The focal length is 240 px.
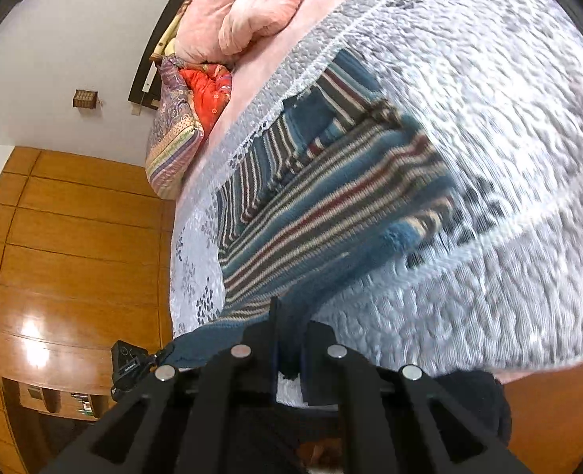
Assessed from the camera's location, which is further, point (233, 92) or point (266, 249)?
point (233, 92)

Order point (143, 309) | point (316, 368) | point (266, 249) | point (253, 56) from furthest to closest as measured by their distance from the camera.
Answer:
point (143, 309)
point (253, 56)
point (266, 249)
point (316, 368)

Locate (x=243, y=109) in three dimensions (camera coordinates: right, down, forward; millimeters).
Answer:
(-155, -418, 714)

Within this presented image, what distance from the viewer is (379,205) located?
27.9 centimetres

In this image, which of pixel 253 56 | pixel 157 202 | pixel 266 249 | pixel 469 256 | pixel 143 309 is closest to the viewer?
pixel 469 256

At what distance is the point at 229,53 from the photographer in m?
0.80

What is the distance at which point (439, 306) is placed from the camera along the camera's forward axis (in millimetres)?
202

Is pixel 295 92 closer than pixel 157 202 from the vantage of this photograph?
Yes

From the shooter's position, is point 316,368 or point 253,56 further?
point 253,56

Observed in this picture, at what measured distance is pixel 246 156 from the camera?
54.4 cm

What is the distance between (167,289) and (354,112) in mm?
2230

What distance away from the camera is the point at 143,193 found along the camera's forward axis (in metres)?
2.24

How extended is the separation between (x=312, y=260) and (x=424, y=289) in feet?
0.56

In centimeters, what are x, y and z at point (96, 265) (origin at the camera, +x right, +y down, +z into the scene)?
(-173.0, 23.3, 164.0)

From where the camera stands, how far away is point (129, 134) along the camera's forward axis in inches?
74.36

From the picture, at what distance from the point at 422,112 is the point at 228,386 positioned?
329 millimetres

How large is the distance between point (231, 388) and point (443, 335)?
0.21m

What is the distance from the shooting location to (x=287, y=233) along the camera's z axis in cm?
41.0

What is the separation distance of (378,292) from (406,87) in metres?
0.28

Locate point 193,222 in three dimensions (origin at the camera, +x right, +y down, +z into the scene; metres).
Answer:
(-0.375, -0.059, 0.885)

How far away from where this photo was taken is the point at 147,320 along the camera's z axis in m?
1.77

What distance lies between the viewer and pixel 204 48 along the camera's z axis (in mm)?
768
